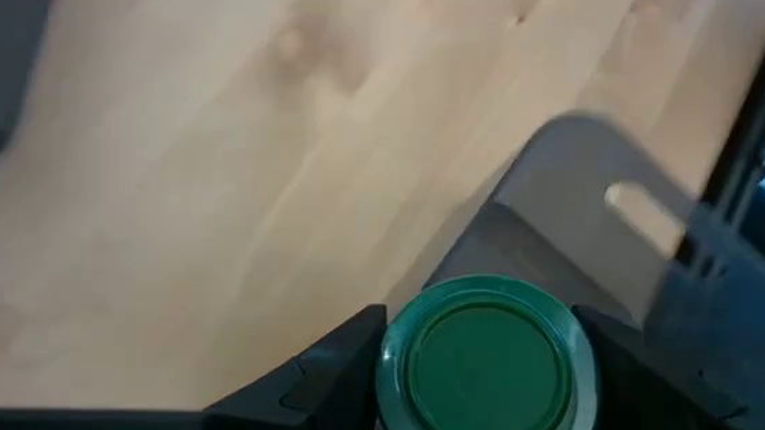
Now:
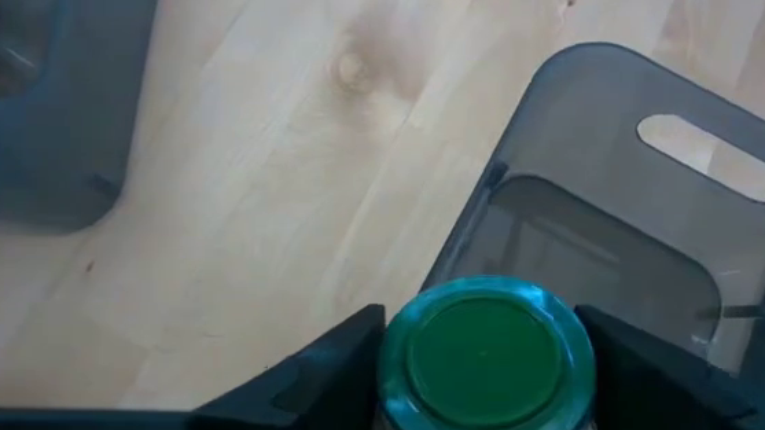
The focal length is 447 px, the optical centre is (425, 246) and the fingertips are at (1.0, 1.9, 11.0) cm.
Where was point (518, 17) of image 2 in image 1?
[467, 25]
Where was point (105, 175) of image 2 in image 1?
out of view
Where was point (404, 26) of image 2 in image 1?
[355, 12]
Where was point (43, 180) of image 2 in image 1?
out of view
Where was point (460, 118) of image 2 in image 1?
[399, 116]
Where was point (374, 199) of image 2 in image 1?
[300, 185]
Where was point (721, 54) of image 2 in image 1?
[646, 94]
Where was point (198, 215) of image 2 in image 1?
[101, 178]
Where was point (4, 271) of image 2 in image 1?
out of view
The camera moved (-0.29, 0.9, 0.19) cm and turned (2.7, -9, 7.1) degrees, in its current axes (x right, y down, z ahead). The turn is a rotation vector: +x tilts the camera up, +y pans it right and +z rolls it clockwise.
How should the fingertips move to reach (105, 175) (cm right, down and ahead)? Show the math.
Match in image 1: out of view, so can't triangulate
Depth: about 18.9 cm
Right of the camera: about -13.8 cm
Down from the camera: about -3.1 cm
Offset = (right, down, depth) - fingertips = (-13.8, -3.1, 18.9) - (1.0, 1.9, 11.0) = (-14.8, -5.0, 7.9) cm
Would closing now pinch that exact spot? no
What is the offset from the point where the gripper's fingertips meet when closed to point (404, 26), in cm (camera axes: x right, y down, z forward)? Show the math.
Match in image 1: (355, 12)
Lens distortion: small
Without the rotation = (355, 12) rotated by (-2.7, 9, -7.1) degrees = (400, 47)
Shift in y = 47 - 26 = 21 px
Pixels from centre = 47 - 246 = -199 px
Depth = (focal length * move down - pixels from centre * move ahead) / shift = (447 * 0.9 - (-199) * 0.19) / 21 = (402.3 - (-37.81)) / 21 = 440.11 / 21 = 21.0 cm
Right of the camera = (x - centre x) * depth / focal length = (404 - 425) * 21.0 / 447 = -1.0 cm
Down from the camera = (y - centre y) * depth / focal length = (26 - 246) * 21.0 / 447 = -10.3 cm
Offset = (right, down, depth) - fingertips = (-1.0, -10.3, 21.0) - (1.0, 1.9, 11.0) = (-2.0, -12.2, 10.0) cm
Would closing now pinch that exact spot? no
